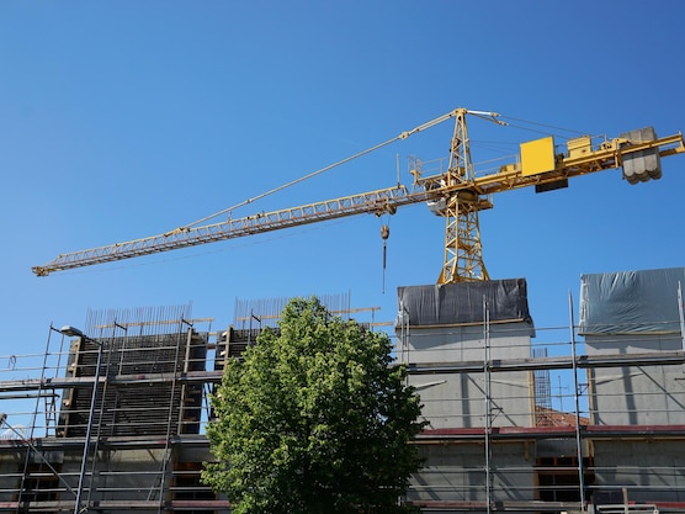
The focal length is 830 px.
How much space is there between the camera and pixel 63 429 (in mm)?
33229

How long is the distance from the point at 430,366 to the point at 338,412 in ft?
21.3

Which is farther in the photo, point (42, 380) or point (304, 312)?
point (42, 380)

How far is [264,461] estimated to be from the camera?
73.1 ft

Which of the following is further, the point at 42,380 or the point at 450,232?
the point at 450,232

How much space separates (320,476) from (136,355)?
1397 cm

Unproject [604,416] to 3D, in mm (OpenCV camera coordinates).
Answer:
(8517, 5171, 26791)

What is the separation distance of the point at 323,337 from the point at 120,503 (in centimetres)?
1068

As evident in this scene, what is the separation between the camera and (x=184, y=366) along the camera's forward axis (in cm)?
3311

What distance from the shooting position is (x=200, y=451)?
1191 inches

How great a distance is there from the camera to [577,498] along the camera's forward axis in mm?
28156

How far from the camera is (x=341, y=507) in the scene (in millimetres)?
22127

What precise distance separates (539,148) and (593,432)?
19394 millimetres

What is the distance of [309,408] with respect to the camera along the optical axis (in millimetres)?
22215

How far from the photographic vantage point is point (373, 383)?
2382 cm

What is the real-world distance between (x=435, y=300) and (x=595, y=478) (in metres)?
8.43

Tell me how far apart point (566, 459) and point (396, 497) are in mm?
7855

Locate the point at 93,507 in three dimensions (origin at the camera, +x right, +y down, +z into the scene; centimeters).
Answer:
(-891, 894, 2964)

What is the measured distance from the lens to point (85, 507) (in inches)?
1163

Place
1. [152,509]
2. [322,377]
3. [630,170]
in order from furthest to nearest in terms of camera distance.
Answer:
[630,170] → [152,509] → [322,377]

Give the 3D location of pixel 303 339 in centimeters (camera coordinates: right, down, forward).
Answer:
(-114, 244, 2441)

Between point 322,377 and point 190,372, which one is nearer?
point 322,377

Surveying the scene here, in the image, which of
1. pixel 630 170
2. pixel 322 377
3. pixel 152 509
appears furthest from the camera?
pixel 630 170
